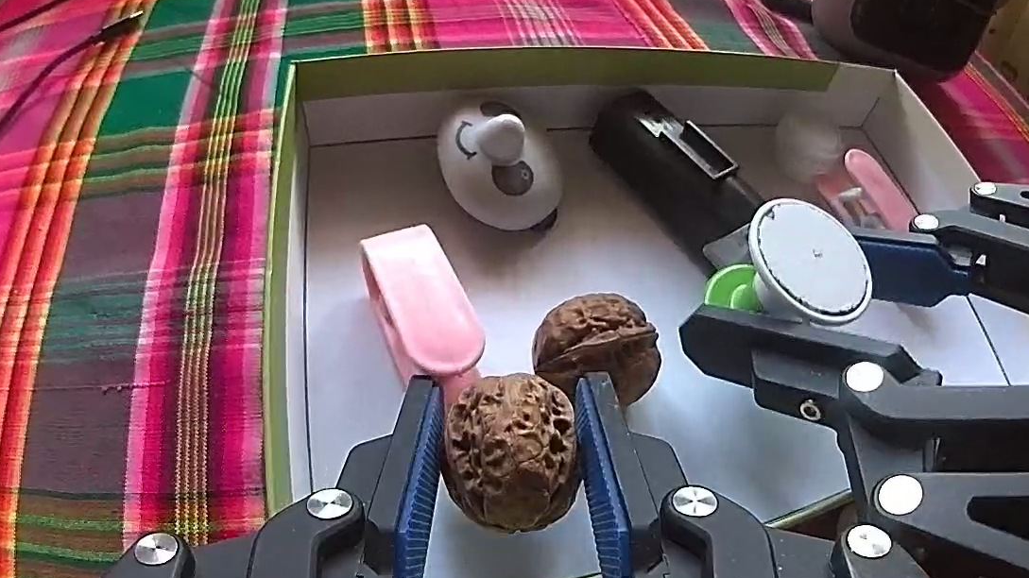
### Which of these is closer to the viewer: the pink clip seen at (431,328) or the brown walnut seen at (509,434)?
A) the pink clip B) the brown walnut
B) the brown walnut

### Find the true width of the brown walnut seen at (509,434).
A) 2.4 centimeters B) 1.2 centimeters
A) 2.4 centimeters

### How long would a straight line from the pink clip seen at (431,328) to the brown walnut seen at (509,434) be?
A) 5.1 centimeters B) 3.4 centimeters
B) 3.4 centimeters

